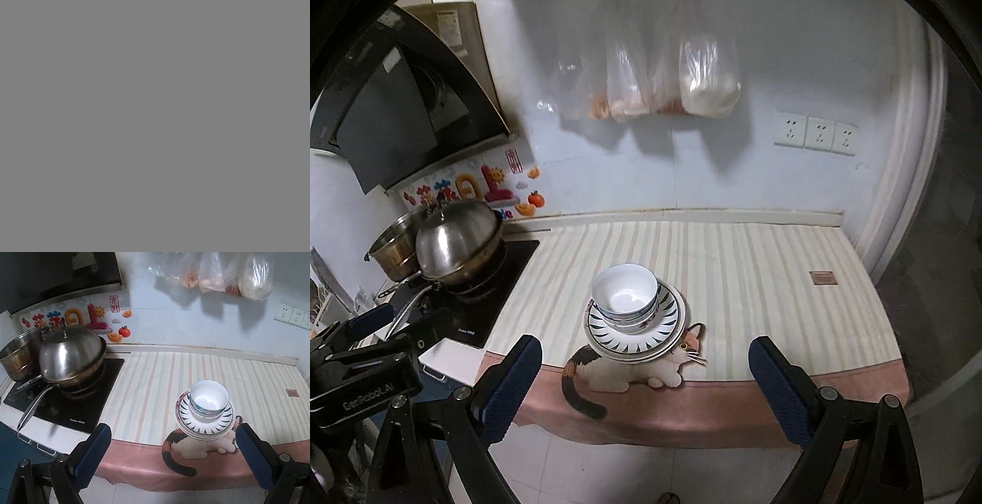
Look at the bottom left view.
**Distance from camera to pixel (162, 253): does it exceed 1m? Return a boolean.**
False

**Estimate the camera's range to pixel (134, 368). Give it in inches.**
27.7

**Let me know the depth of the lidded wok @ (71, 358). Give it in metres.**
0.474

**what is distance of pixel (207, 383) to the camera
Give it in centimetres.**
45.9

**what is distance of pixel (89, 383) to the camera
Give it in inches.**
22.1

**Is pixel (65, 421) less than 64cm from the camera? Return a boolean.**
True

